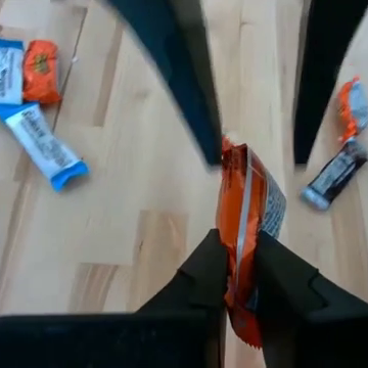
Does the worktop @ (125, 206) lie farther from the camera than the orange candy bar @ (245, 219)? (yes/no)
Yes.
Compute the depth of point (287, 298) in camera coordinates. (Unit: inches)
Somewhere near 2.5 in.
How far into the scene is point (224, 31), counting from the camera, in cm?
That's 38.5 cm.
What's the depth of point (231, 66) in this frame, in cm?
36.5 cm.
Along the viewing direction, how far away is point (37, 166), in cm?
Its depth is about 29.8 cm.
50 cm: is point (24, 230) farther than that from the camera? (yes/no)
No.
